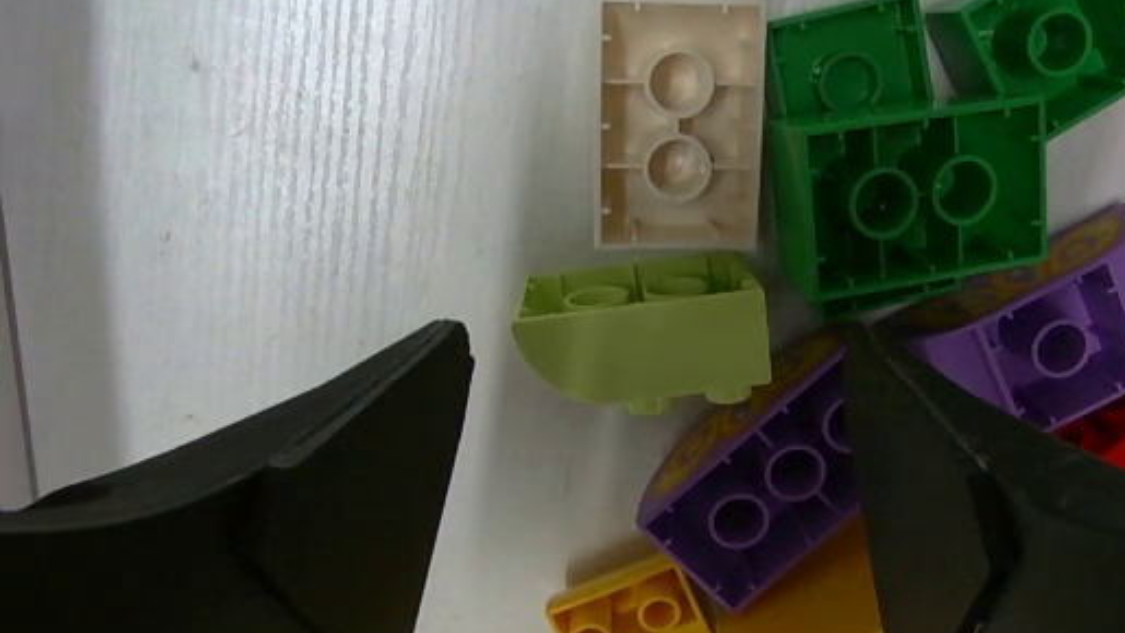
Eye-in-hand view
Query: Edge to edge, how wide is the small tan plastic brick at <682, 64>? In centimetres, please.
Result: About 3.0 centimetres.
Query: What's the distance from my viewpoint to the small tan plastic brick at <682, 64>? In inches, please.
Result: About 6.3 inches.
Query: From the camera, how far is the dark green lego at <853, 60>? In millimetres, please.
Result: About 175 millimetres.
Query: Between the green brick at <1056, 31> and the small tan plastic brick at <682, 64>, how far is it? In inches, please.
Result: About 3.0 inches.
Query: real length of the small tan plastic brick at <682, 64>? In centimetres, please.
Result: About 4.5 centimetres.
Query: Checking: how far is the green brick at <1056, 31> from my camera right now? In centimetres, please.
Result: About 16.9 centimetres.
